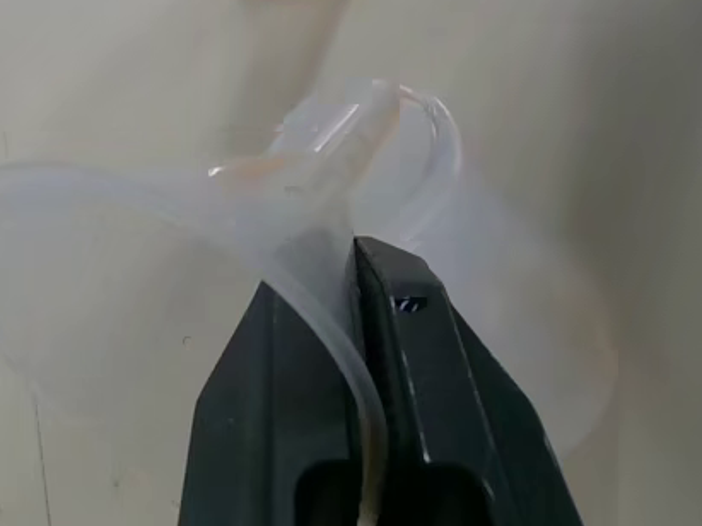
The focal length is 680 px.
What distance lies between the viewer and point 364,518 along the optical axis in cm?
7.0

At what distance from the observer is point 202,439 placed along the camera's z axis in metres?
0.062

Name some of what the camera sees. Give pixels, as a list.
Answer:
- funnel wall [137,282]

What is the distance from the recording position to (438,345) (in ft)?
0.228

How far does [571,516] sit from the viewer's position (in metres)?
0.062

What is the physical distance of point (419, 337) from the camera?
0.070 metres
